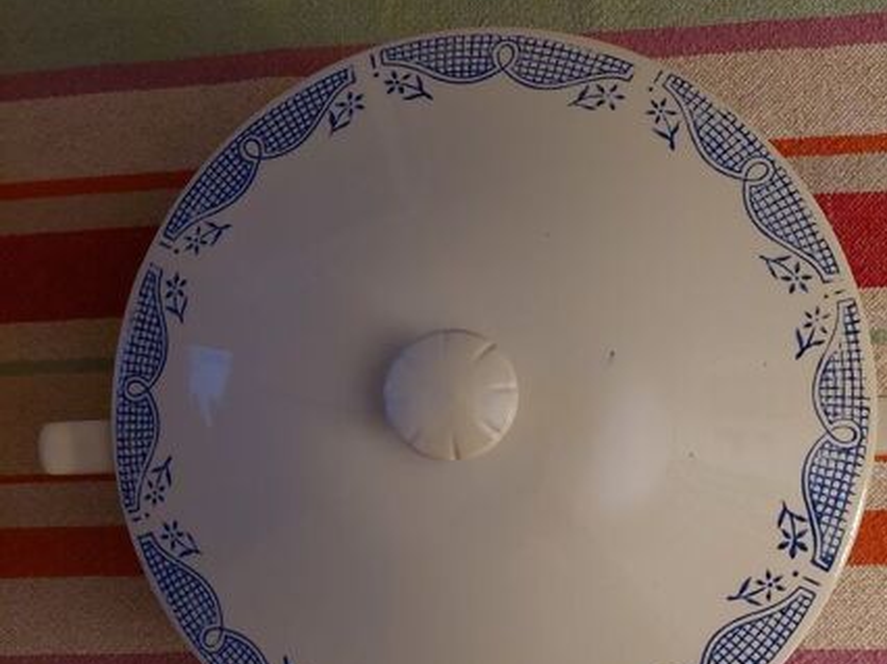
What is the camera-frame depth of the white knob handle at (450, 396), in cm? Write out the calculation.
Edges: (382, 395), (518, 395)
True size parallel to the image plane ≈ 3.5 cm
Size in the image = 518 - 382 = 136 px
Focal length ≈ 960 px
Distance from the camera = focal length · true size / size in the image = 960 · 3.5 / 136 = 24.7 cm
